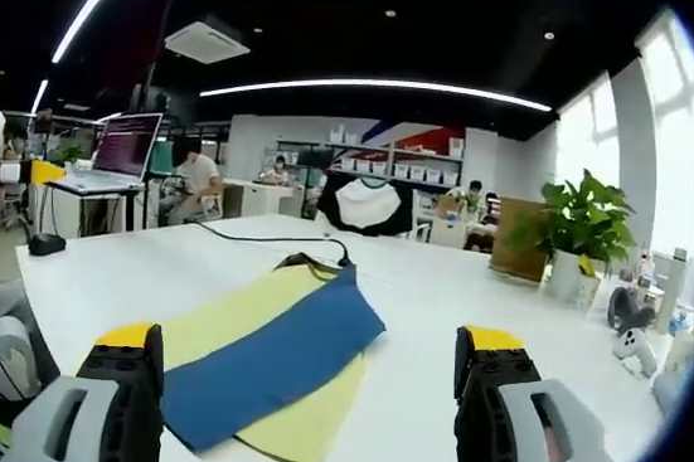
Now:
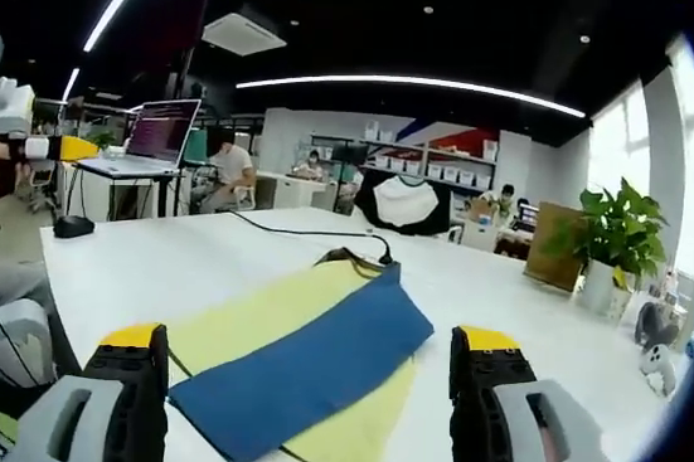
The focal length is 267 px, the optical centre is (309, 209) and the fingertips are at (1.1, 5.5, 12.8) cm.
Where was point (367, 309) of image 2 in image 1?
[321, 309]
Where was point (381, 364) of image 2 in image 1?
[331, 361]
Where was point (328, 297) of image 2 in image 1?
[284, 300]
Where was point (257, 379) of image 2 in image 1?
[215, 377]
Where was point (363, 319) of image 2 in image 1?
[317, 319]
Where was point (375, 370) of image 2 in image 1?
[326, 367]
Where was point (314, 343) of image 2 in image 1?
[268, 343]
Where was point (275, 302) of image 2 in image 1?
[233, 307]
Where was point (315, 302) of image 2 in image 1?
[272, 305]
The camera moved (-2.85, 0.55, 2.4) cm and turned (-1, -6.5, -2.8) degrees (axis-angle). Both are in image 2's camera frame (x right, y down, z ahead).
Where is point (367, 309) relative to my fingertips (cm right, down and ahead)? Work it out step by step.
Match in image 1: (321, 309)
Lens distortion: too large to triangulate
Depth ≈ 33.9 cm
Right of the camera ≈ 7.9 cm
Down from the camera ≈ 13.6 cm
From the fingertips = (right, down, depth) - fingertips = (7.9, 13.6, 33.9) - (1.1, 5.5, 12.8) = (6.8, 8.1, 21.1) cm
Is that point where the fingertips would close? no
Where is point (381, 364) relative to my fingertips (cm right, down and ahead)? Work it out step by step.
Match in image 1: (331, 361)
Lens distortion: too large to triangulate
Depth ≈ 23.1 cm
Right of the camera ≈ 7.3 cm
Down from the camera ≈ 15.8 cm
From the fingertips = (right, down, depth) - fingertips = (7.3, 15.8, 23.1) - (1.1, 5.5, 12.8) = (6.2, 10.3, 10.3) cm
Is that point where the fingertips would close? no
